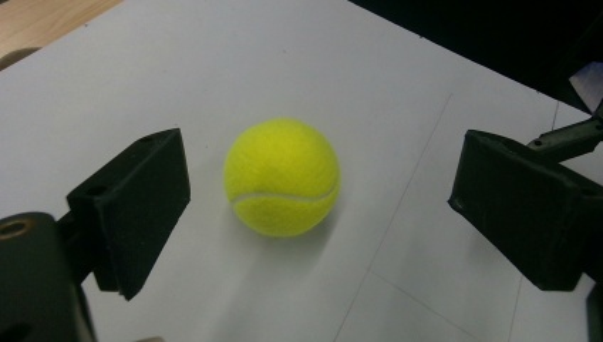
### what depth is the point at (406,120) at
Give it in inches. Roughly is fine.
10 inches.

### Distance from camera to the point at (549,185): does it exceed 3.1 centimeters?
Yes.

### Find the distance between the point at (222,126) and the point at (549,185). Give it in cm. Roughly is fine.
20 centimeters.

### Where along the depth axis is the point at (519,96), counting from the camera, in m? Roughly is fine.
0.30 meters.

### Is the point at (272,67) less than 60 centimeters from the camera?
Yes.

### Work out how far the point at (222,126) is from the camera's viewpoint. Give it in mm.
232 millimeters.

